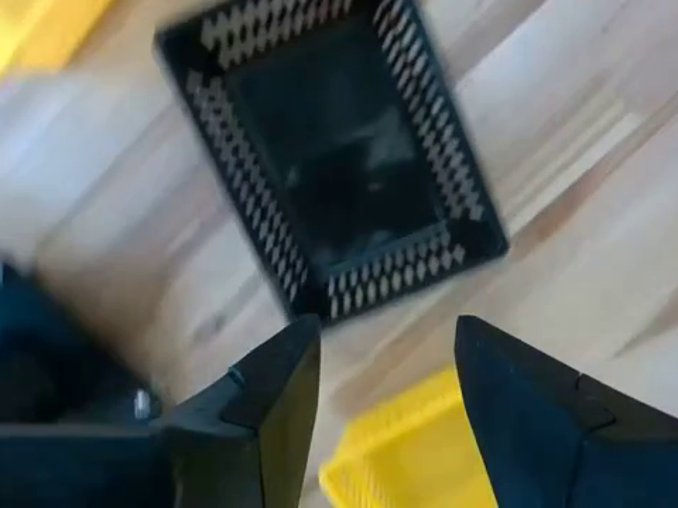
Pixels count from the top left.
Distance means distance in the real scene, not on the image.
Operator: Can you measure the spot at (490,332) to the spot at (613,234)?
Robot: 226 mm
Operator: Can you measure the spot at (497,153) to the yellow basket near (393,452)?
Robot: 202 mm
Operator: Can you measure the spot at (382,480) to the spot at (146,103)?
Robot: 277 mm
